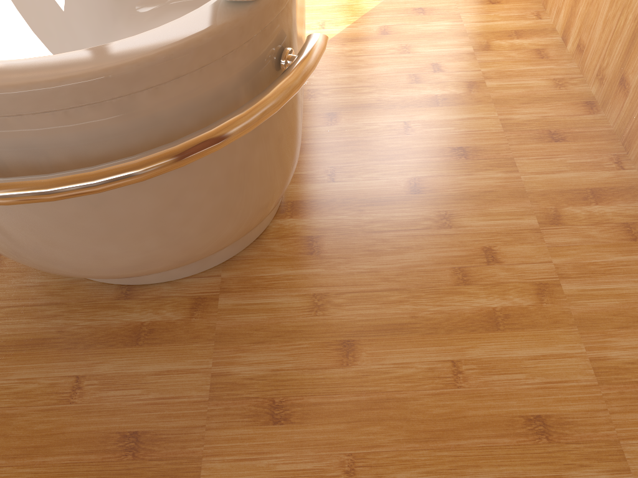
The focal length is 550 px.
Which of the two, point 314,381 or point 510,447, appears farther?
point 314,381

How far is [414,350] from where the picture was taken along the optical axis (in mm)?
1242

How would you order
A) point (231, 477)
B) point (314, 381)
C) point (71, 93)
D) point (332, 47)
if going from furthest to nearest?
point (332, 47), point (314, 381), point (231, 477), point (71, 93)

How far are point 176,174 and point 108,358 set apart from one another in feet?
1.76

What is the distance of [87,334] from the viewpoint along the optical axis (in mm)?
1295

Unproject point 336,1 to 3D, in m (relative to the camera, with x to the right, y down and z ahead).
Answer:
(0.07, -0.97, 2.25)

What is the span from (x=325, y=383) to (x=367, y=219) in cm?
49

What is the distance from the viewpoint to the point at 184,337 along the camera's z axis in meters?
1.28

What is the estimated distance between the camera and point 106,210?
0.96 meters

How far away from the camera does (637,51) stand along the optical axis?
1.56 meters

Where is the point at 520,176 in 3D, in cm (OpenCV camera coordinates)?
(58, -18, 158)

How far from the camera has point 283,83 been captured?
3.06 ft

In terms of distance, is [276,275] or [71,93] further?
[276,275]

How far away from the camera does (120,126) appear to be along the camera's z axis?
836 mm

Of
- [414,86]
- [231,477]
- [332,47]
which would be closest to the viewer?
[231,477]

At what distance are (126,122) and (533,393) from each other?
959 mm

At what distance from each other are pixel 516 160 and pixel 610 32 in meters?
0.51

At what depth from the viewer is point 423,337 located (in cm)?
126

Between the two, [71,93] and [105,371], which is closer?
[71,93]

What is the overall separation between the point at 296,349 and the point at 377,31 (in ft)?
4.48

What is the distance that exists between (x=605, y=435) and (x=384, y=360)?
46 cm

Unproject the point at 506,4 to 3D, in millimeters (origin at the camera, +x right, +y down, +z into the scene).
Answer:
(743, -931, 2193)

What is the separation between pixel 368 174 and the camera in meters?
1.61
